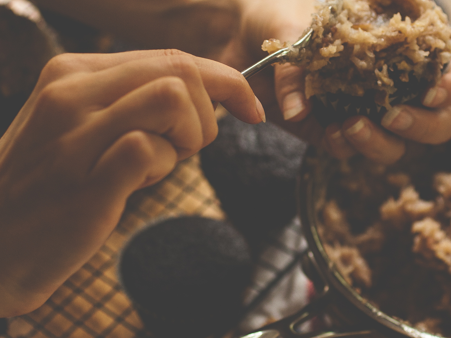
the chocolate cupcake at [373, 49] depth estimate: 36.3 cm
